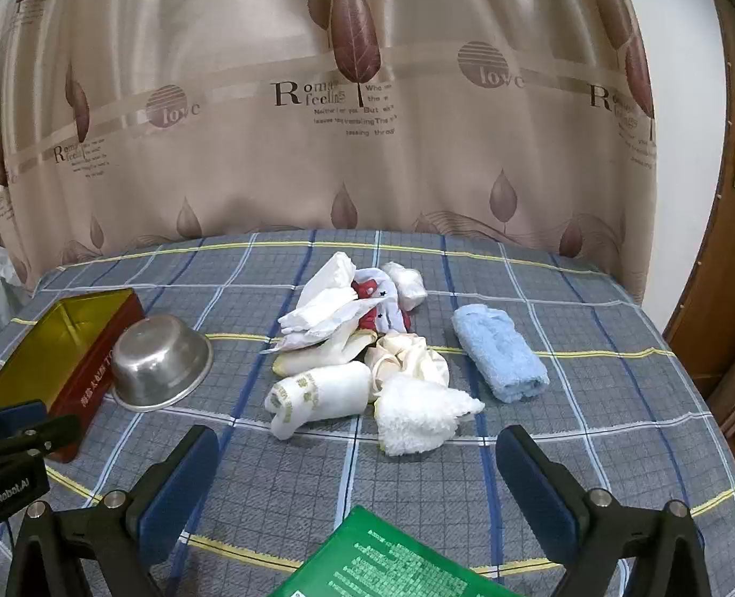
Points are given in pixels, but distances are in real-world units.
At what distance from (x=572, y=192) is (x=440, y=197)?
247 mm

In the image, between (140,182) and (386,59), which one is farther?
(140,182)

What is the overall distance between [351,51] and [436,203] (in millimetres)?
281

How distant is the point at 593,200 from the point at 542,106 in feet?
0.644

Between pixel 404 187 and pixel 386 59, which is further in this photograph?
pixel 404 187

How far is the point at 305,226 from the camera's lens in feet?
1.821

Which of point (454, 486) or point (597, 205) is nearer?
point (454, 486)

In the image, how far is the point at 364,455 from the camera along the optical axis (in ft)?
0.759

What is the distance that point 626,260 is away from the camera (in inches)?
18.06

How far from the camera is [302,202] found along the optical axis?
0.532 m

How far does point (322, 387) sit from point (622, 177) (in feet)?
1.914

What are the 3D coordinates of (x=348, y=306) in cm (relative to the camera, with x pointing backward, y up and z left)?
(-27.6, -0.7, 1.6)

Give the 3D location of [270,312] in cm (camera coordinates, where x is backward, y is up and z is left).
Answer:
(-38.8, -1.6, 11.7)

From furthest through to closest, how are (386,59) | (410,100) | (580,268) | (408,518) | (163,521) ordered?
(580,268) > (410,100) > (386,59) > (408,518) > (163,521)

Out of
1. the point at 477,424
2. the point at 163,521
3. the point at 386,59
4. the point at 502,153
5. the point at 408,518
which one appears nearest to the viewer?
the point at 163,521

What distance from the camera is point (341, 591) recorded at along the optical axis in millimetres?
100

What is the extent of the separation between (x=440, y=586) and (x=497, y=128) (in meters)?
0.551

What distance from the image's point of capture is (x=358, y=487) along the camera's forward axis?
206 mm

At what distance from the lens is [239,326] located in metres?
0.363

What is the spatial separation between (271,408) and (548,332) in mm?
325

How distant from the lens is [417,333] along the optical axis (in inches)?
14.09

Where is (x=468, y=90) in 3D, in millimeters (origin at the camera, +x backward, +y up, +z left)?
(-412, 319, -153)

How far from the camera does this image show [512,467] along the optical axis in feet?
0.282
